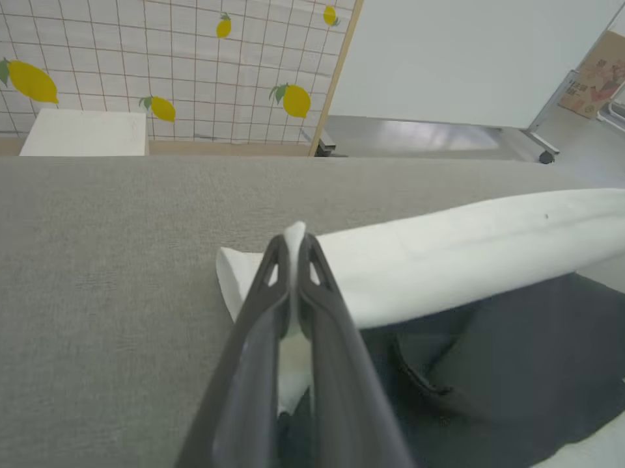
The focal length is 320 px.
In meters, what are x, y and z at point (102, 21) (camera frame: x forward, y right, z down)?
(0.527, -0.383, -0.391)

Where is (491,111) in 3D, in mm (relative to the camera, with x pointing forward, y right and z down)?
(1283, 691, -478)

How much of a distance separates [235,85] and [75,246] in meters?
0.603

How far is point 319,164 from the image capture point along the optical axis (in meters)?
0.362

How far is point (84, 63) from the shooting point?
0.565 meters

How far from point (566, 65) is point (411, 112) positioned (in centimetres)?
64.3

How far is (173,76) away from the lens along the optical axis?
0.643m

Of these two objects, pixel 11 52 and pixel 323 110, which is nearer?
pixel 11 52

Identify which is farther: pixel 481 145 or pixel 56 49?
pixel 481 145

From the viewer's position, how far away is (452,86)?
44.29 inches

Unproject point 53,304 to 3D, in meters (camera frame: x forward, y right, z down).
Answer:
(0.182, -0.160, 0.044)

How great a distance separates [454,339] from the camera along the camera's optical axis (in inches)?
9.45

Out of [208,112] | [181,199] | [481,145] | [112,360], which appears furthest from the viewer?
[481,145]

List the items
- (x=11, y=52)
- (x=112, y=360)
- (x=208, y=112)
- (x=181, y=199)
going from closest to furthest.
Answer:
1. (x=112, y=360)
2. (x=181, y=199)
3. (x=11, y=52)
4. (x=208, y=112)

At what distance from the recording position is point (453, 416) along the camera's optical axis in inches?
8.11

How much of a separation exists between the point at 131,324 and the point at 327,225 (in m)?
0.176

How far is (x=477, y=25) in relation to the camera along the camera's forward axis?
97.7cm

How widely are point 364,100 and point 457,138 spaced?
0.505 m

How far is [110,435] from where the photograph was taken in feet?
0.495

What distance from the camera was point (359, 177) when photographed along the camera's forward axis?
0.363 m

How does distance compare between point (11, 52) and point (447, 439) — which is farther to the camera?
point (11, 52)

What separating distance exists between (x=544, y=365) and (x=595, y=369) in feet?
0.163

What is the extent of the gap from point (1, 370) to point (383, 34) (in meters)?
1.044
